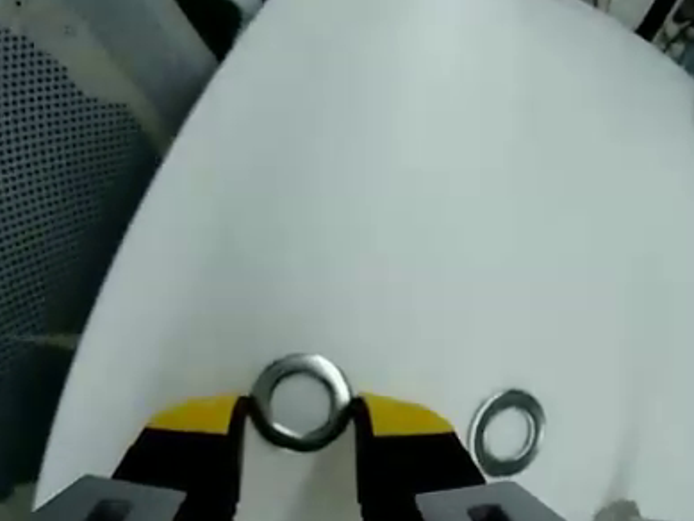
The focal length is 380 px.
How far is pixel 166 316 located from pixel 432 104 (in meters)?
0.153

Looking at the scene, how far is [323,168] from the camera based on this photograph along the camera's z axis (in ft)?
0.499

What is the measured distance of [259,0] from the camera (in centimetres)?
40.3

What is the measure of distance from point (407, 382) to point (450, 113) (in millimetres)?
126

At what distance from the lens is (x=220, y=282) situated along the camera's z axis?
131 millimetres

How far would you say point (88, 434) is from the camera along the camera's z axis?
10.4 centimetres

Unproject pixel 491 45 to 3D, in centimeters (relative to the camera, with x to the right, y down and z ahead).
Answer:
(9.7, -13.1, 20.0)

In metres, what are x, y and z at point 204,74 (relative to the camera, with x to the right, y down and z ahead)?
(-0.078, -0.105, 0.184)

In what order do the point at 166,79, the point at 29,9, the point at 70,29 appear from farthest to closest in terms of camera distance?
the point at 166,79 > the point at 70,29 > the point at 29,9

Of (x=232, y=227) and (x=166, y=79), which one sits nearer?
(x=232, y=227)

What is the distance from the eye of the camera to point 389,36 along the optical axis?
0.189m

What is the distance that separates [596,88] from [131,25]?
293 millimetres

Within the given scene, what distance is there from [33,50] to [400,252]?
0.175m

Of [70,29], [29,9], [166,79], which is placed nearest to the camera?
[29,9]

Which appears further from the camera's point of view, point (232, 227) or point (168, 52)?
point (168, 52)

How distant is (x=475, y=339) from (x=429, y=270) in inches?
1.27

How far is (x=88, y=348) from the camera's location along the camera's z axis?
0.115m

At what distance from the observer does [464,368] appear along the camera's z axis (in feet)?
0.434

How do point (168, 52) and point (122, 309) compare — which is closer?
point (122, 309)

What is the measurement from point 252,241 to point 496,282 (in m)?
0.098

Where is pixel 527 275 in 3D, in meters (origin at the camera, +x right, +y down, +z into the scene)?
(0.077, 0.007, 0.148)

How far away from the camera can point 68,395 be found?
0.107 m

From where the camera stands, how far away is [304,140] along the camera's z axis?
156 millimetres
